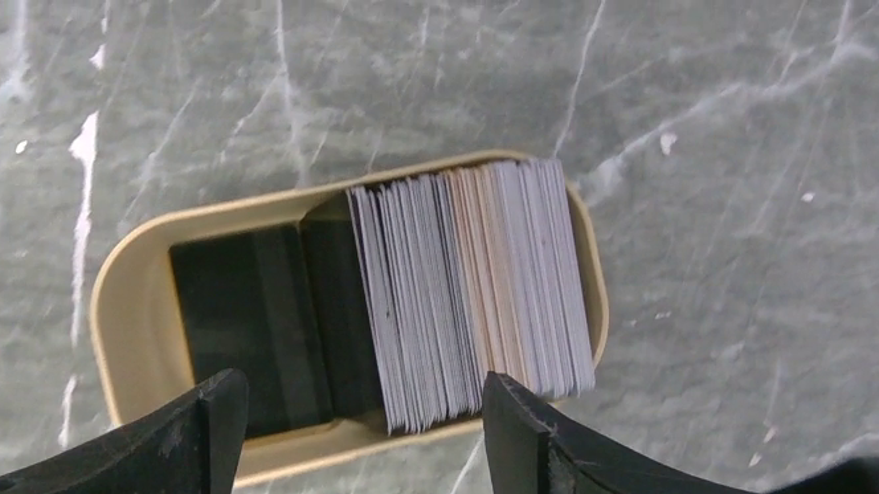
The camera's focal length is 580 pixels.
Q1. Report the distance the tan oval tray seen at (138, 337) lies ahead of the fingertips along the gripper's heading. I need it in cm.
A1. 5.3 centimeters

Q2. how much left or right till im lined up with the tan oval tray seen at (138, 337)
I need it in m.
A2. left by 0.089 meters

